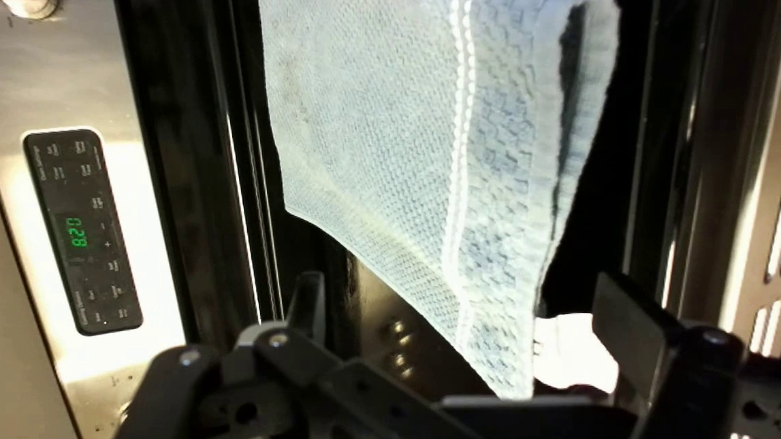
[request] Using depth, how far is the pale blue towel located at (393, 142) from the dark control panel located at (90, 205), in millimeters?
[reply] 430mm
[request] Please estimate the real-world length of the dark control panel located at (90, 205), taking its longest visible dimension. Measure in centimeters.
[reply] 24.3cm
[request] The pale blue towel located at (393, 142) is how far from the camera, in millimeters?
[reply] 296mm
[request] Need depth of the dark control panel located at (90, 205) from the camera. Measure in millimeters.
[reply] 569mm
